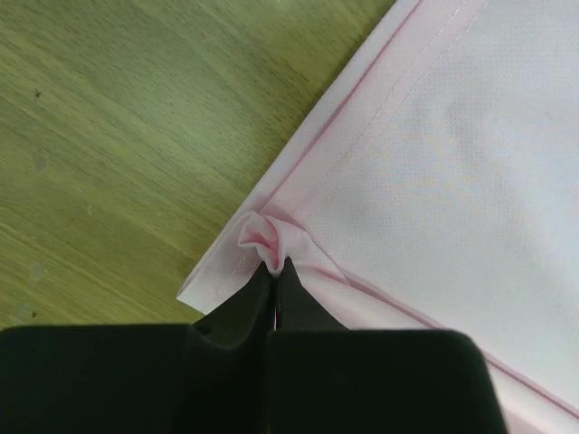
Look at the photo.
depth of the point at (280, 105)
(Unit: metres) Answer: 0.131 m
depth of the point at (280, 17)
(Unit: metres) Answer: 0.118 m
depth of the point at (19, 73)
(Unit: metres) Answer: 0.128 m
